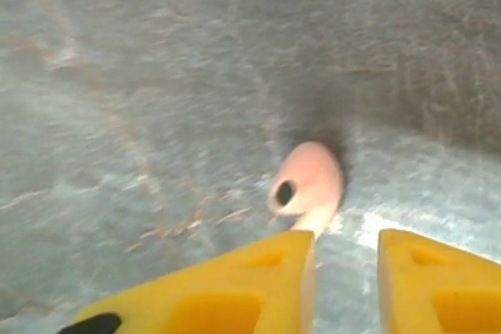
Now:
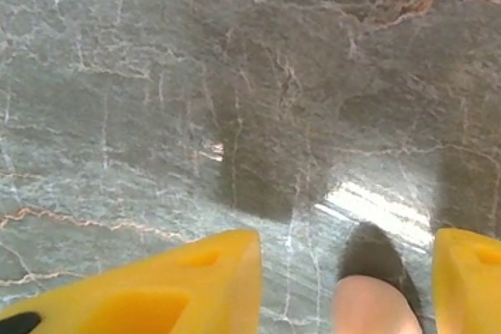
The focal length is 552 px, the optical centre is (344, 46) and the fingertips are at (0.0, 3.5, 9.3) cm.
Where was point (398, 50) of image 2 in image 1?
out of view
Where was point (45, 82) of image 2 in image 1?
[308, 86]
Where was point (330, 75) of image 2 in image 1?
out of view
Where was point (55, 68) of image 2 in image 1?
[316, 73]
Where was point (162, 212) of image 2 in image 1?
[413, 194]
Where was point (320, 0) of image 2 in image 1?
out of view
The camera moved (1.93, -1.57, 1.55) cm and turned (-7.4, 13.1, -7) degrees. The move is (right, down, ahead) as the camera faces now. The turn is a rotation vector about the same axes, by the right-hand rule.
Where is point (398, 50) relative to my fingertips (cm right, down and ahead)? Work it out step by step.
Same point in image 1: out of view, so can't triangulate
Estimated depth: about 8.9 cm
Right of the camera = (x - centre x) * depth / focal length = (398 - 344) * 8.9 / 552 = 0.9 cm
Down from the camera = (y - centre y) * depth / focal length = (50 - 46) * 8.9 / 552 = 0.1 cm
From the fingertips = (right, down, depth) - fingertips = (0.9, 0.1, 8.9) - (0.0, 3.5, 9.3) = (0.9, -3.4, -0.4) cm
Between the fingers? no
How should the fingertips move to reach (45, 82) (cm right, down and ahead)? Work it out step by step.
Same point in image 1: (308, 86)
Lens distortion: small
With the camera's turn undone = (308, 86) rotated by (7.4, -13.1, 7) degrees = (177, 2)
Parallax in x = 177 - 45 = 132 px
Pixels from centre = 177 - 344 = -167 px
Depth = (focal length * move right - pixels from centre * move ahead) / parallax = (552 * 1.93 - (-167) * 1.55) / 132 = (1065.36 - (-258.85)) / 132 = 1324.21 / 132 = 10.0 cm
Right of the camera = (x - centre x) * depth / focal length = (45 - 344) * 10.0 / 552 = -5.4 cm
Down from the camera = (y - centre y) * depth / focal length = (82 - 46) * 10.0 / 552 = 0.7 cm
From the fingertips = (right, down, depth) - fingertips = (-5.4, 0.7, 10.0) - (0.0, 3.5, 9.3) = (-5.4, -2.8, 0.7) cm
Between the fingers? no
